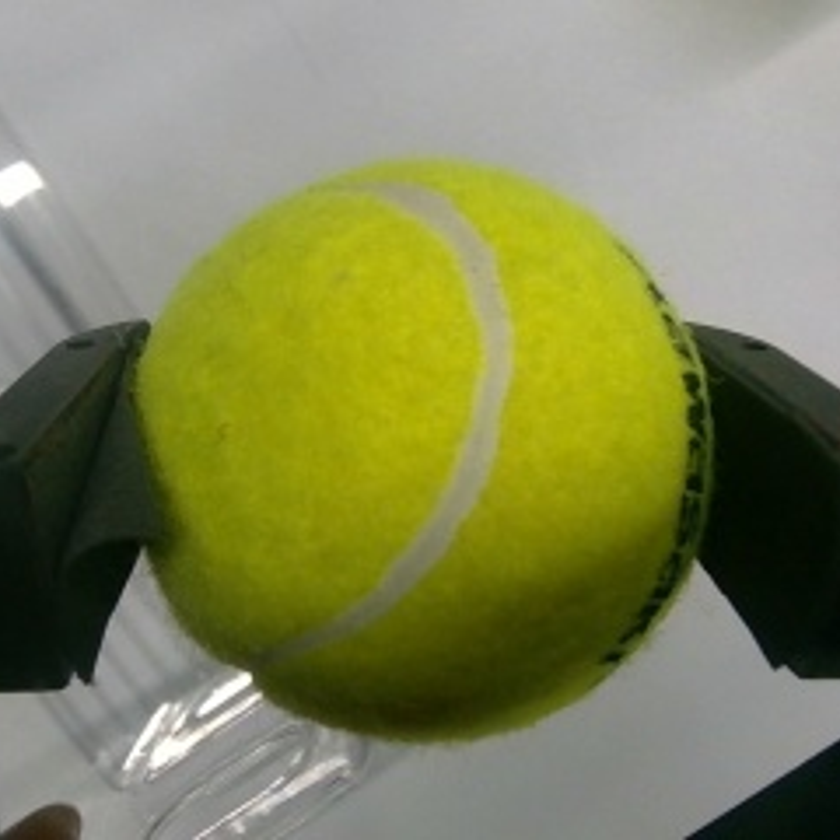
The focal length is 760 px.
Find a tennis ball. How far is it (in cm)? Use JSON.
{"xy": [421, 407], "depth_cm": 7.4}
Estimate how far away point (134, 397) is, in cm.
9.5
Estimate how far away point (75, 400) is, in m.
0.08
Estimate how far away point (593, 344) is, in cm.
7.7
